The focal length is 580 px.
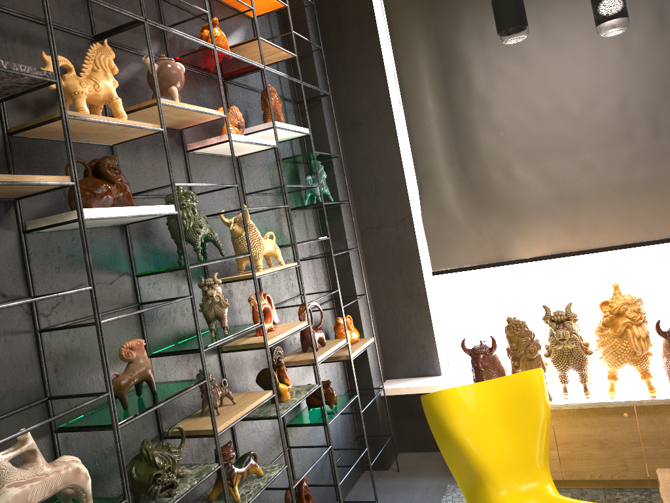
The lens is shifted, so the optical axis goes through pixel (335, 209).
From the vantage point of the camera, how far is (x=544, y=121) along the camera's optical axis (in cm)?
396

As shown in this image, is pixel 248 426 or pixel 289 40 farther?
pixel 289 40

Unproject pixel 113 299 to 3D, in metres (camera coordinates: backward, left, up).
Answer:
(-2.27, 0.87, -0.35)

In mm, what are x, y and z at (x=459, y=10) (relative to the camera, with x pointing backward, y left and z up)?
(-4122, -888, 1419)

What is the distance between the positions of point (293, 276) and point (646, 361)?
2.11 m

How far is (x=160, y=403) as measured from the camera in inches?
79.8

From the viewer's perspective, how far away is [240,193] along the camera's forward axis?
2778 millimetres

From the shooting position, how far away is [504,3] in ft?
7.57

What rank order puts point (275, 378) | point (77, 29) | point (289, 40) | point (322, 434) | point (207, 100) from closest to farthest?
point (77, 29)
point (275, 378)
point (207, 100)
point (322, 434)
point (289, 40)

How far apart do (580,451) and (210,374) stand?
2.27 meters

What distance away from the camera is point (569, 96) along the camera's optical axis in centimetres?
390

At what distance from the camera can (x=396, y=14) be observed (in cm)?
432

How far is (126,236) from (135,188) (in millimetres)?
230

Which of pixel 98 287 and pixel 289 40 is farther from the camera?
pixel 289 40

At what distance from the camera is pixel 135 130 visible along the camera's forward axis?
2.23 metres

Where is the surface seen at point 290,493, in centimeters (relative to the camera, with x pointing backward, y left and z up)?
(-296, 23, -145)

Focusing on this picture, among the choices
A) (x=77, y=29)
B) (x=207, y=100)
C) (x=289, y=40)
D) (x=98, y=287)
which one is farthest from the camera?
(x=289, y=40)

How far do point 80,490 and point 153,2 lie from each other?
218 centimetres

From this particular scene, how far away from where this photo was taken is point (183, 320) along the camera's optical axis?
2641mm

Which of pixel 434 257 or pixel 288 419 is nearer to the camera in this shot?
pixel 288 419

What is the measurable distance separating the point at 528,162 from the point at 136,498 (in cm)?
314

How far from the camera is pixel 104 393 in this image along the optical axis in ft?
5.93

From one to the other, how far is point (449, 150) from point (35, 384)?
3128 millimetres
